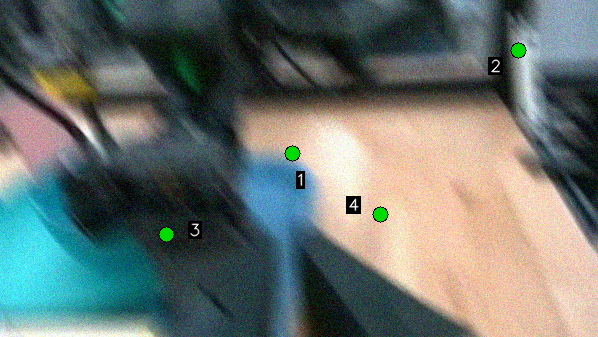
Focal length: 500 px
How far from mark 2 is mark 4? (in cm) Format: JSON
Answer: {"result_cm": 34.4}
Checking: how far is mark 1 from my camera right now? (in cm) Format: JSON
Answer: {"result_cm": 65.3}
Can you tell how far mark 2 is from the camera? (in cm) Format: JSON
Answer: {"result_cm": 70.3}
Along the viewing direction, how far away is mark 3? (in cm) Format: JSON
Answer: {"result_cm": 27.8}
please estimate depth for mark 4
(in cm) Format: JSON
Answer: {"result_cm": 52.1}
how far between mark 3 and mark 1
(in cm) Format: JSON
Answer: {"result_cm": 38.5}
